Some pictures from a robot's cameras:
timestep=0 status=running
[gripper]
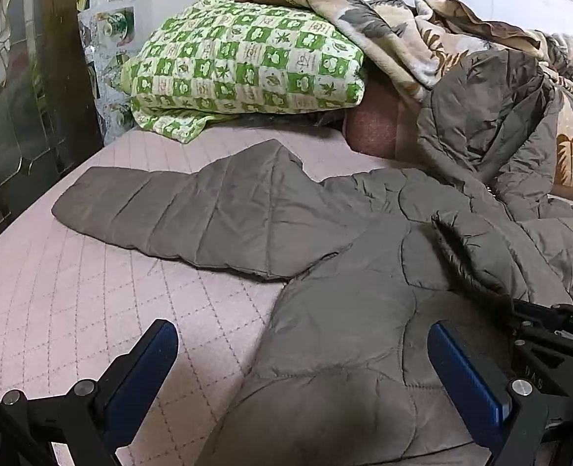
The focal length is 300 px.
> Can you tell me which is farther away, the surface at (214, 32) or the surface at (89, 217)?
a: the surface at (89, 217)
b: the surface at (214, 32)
b
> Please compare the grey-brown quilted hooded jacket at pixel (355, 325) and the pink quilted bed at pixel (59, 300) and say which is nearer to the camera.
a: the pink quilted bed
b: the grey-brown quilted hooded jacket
b
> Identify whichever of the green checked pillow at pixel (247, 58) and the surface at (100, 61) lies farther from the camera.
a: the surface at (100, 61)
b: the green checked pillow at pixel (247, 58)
a
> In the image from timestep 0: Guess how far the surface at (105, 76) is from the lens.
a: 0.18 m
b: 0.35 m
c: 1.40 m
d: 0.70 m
d
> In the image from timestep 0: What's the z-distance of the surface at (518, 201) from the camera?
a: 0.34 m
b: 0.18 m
a
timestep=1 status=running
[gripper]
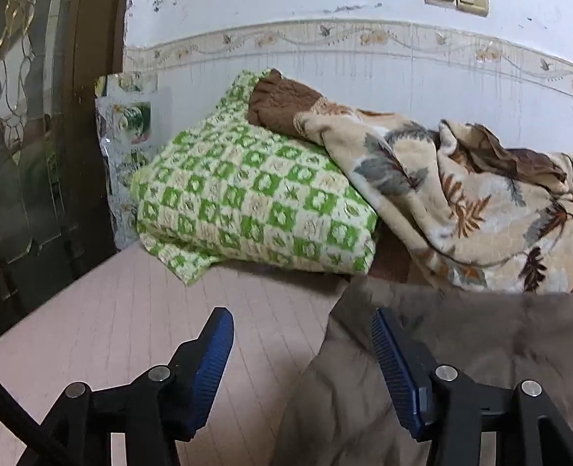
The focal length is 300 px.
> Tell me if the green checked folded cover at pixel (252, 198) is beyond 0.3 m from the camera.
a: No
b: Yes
b
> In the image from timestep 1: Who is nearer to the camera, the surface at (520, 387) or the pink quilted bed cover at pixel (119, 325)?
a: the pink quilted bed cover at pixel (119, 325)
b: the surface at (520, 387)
b
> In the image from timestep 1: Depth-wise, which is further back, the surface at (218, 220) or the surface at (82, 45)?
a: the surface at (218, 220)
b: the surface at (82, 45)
b
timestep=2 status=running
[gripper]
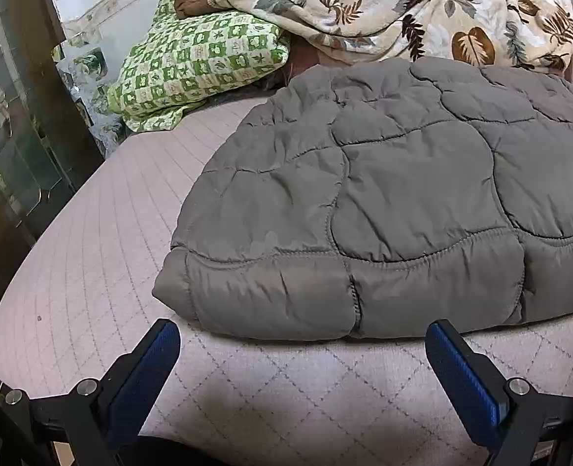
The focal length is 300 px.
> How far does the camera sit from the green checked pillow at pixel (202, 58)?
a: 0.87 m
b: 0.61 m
b
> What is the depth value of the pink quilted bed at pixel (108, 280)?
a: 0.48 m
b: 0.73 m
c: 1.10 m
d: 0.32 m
d
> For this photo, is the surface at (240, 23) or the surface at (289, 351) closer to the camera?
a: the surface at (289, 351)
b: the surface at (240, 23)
a
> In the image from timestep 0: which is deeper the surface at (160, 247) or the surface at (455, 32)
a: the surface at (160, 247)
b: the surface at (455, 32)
b
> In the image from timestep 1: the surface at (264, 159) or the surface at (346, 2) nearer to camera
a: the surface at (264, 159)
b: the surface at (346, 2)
a
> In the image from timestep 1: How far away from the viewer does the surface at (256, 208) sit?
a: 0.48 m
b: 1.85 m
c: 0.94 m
a
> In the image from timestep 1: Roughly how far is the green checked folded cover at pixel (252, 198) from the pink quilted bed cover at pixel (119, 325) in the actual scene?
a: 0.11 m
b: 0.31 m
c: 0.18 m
b
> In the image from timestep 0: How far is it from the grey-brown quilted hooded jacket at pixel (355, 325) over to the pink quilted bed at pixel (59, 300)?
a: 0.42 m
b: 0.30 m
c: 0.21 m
b
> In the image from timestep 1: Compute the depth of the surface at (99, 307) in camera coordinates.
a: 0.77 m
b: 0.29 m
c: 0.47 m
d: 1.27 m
c
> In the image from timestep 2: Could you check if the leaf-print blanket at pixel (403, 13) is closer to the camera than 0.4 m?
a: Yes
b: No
b
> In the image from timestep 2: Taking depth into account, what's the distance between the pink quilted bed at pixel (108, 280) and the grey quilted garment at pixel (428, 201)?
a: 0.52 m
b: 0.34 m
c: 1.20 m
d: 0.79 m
b
